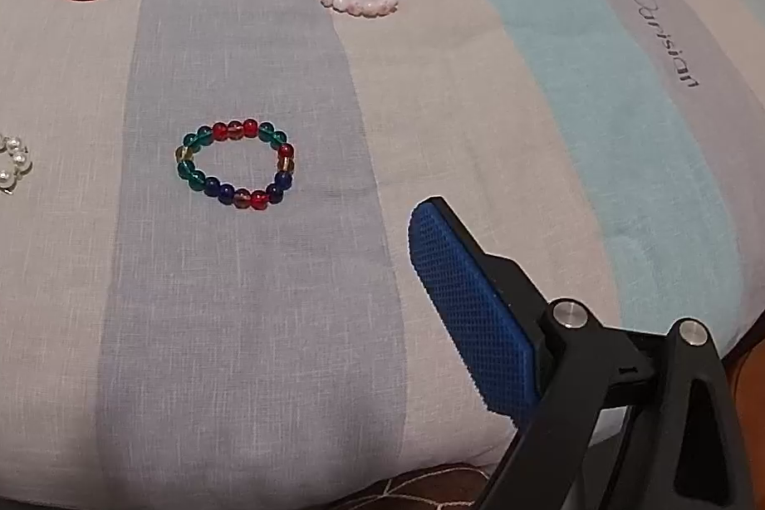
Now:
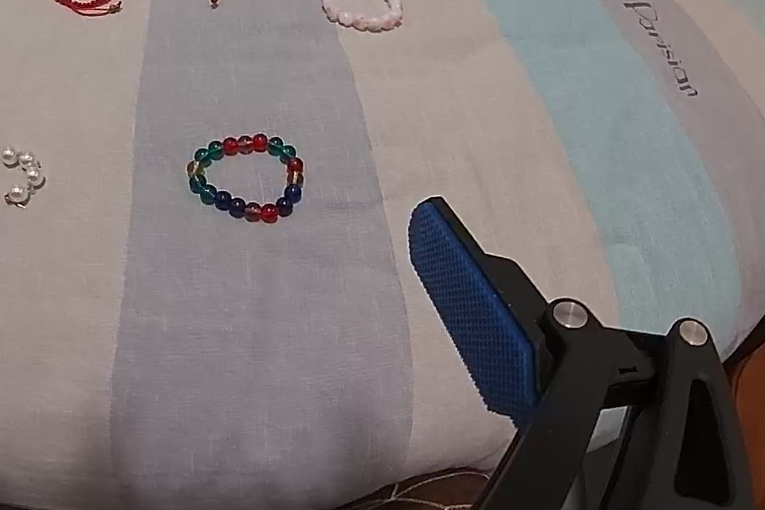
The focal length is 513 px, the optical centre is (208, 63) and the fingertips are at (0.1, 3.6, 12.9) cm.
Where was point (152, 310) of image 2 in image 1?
[141, 300]
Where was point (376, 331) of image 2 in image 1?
[371, 324]
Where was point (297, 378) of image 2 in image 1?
[289, 371]
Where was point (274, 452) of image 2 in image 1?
[264, 446]
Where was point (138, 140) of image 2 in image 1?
[128, 126]
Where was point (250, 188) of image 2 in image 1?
[240, 175]
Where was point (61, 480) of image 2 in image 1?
[49, 473]
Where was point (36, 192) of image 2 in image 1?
[22, 177]
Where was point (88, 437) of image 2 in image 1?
[76, 429]
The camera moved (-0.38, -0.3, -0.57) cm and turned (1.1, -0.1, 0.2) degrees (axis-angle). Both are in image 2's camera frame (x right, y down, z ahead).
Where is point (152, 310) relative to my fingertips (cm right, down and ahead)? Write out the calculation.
Match in image 1: (141, 300)
Lens distortion: significant, but it mostly cancels in the depth
Corrected for the turn = (141, 300) rotated by (-1.1, 0.1, -0.2) degrees = (142, 312)
Shift in x = 142 - 152 = -10 px
Pixels from centre = 142 - 208 = -66 px
Depth = (focal length * move right - pixels from centre * move ahead) / shift = (513 * (-0.38) - (-66) * (-0.57)) / (-10) = (-194.94 - 37.62) / (-10) = -232.56 / (-10) = 23.3 cm
Right of the camera: about -2.8 cm
Down from the camera: about 12.3 cm
From the fingertips = (right, down, depth) - fingertips = (-2.8, 12.3, 23.3) - (0.1, 3.6, 12.9) = (-2.9, 8.7, 10.4) cm
Would the fingertips close on that exact spot? no
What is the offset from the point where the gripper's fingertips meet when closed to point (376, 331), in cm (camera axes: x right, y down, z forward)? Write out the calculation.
Match in image 1: (371, 324)
Lens distortion: too large to triangulate
Estimated depth: about 22.4 cm
Right of the camera: about 8.5 cm
Down from the camera: about 13.5 cm
From the fingertips = (right, down, depth) - fingertips = (8.5, 13.5, 22.4) - (0.1, 3.6, 12.9) = (8.4, 9.9, 9.5) cm
Would the fingertips close on that exact spot? no
